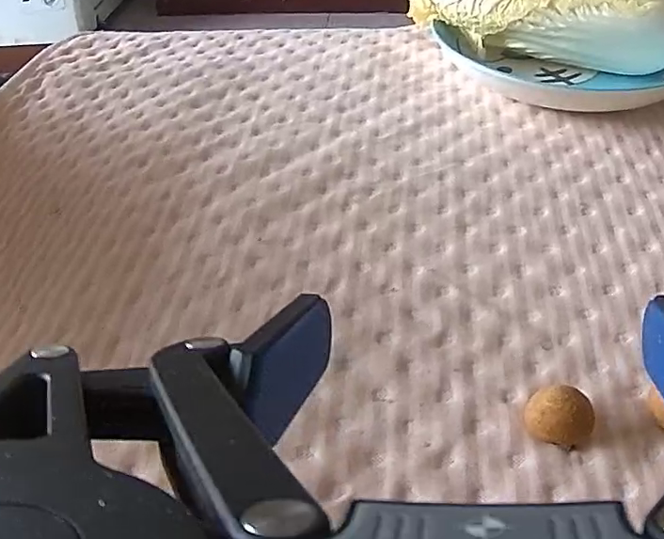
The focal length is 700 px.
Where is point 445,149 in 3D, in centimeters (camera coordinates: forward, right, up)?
(40.1, 6.5, 7.0)

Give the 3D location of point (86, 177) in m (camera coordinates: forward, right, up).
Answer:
(0.395, -0.146, 0.048)

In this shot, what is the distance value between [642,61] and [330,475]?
34.3 centimetres

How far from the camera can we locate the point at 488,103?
43.8 centimetres

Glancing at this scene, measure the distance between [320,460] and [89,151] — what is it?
0.262 metres

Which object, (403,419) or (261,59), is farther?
(261,59)

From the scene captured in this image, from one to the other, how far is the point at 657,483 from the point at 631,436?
0.022 meters

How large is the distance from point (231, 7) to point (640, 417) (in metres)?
1.768

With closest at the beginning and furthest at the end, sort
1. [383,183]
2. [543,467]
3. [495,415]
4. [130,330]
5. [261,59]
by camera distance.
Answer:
[543,467] < [495,415] < [130,330] < [383,183] < [261,59]

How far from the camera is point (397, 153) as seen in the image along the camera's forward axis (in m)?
0.401

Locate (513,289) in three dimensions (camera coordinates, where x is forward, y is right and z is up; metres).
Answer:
(0.308, 0.081, -0.010)

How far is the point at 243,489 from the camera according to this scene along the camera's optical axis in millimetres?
72

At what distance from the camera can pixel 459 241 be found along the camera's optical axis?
336mm

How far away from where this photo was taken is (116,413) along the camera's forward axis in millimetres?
95

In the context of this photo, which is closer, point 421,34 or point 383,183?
point 383,183

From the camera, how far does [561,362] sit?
0.894ft

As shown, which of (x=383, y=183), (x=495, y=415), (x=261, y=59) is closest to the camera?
(x=495, y=415)

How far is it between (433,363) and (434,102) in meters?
0.222

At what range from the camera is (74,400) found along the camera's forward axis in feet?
0.298

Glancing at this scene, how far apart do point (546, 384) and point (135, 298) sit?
0.605 ft

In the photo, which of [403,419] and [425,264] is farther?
[425,264]

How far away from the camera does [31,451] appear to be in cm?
7.5

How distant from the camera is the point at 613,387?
0.259 m
